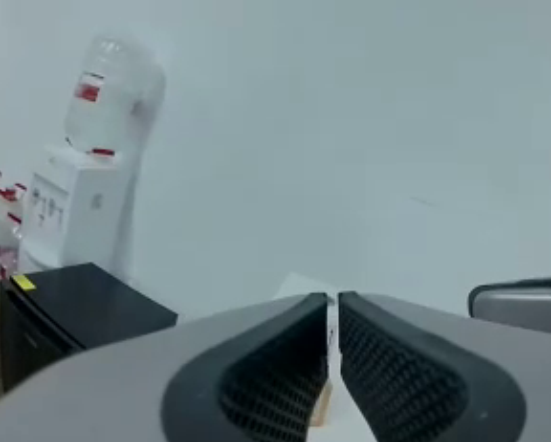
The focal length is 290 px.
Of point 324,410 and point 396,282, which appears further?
point 396,282

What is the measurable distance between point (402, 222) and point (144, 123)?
112.0cm

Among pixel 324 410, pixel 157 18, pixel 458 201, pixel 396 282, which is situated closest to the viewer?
pixel 324 410

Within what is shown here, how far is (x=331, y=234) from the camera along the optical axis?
1030mm

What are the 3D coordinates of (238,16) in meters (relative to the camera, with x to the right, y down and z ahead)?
(-0.189, -0.827, 1.012)

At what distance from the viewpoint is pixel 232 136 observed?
1.081m

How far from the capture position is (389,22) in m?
0.855

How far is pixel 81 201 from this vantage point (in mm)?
1001

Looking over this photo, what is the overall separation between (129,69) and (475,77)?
1.336 metres

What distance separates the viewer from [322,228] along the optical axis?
3.399 feet

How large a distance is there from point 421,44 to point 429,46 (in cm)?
3.1

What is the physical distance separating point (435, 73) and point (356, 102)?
12.56 inches

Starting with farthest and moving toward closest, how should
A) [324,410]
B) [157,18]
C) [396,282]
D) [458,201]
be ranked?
[157,18]
[396,282]
[458,201]
[324,410]

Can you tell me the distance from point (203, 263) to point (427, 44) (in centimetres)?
121.3

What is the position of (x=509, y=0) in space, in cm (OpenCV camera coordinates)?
(92.8, -85.6, 69.3)

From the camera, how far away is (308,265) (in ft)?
3.505

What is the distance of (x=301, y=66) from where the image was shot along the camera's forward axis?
0.972 metres

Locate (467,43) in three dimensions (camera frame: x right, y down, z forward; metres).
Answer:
(0.710, -0.647, 0.785)

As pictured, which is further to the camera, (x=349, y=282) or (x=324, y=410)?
(x=349, y=282)

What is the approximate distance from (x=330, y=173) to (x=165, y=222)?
0.699 meters

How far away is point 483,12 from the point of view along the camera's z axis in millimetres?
741

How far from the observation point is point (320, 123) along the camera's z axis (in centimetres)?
98.4
